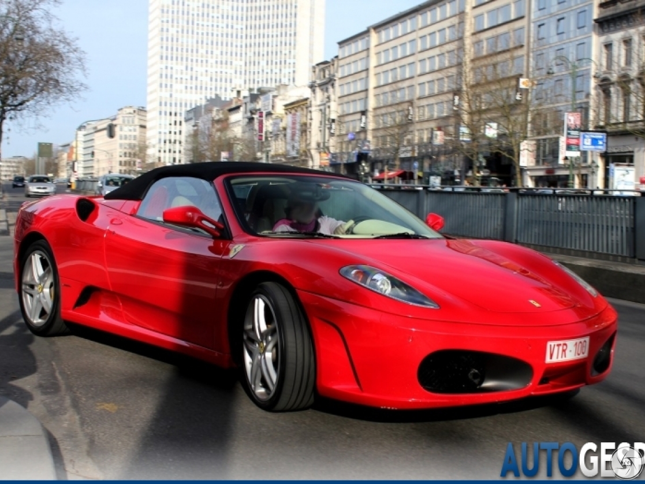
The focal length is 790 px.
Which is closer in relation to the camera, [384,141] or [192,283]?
[192,283]

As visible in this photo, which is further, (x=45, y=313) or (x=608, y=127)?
(x=608, y=127)

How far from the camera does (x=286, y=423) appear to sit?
12.6 ft

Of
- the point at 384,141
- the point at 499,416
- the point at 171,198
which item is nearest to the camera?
the point at 499,416

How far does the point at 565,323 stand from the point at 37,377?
3.04m

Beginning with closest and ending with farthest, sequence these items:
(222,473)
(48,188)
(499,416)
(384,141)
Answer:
(222,473)
(499,416)
(48,188)
(384,141)

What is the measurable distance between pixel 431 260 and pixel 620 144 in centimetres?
5287

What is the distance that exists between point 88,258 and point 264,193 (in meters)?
1.42

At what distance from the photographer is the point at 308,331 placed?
3.76 m

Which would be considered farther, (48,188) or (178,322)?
(48,188)

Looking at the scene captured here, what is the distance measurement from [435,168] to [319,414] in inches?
2819

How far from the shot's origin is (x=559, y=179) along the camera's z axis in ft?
199

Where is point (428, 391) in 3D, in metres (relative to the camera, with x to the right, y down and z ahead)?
(0.47, 0.66, 3.52)

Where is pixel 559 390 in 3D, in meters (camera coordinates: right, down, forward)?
(1.10, 0.69, 3.70)

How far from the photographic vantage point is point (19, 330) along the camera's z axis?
6.27m

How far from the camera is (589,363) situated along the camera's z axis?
12.5 feet

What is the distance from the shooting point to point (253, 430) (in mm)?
3720

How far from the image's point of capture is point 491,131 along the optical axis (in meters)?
45.5

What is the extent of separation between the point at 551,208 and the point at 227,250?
28.0 feet

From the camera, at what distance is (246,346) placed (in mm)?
4131

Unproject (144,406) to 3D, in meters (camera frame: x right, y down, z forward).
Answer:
(-0.92, 0.85, 4.12)

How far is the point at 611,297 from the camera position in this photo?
977 cm

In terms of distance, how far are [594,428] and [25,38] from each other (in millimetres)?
42753
